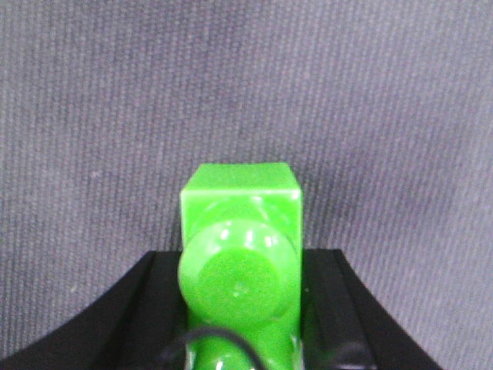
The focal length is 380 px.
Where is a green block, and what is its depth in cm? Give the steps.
Pixel: (240, 271)
Edges: (180, 265), (300, 266)
Size in pixels = √((300 - 180)² + (266 - 265)²) = 120 px
Actual size ≈ 2.8 cm
Depth = focal length · actual size / size in pixels = 380 · 2.8 / 120 = 8.9 cm
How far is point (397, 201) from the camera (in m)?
0.145
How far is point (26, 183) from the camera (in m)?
0.146
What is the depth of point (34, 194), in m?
0.147
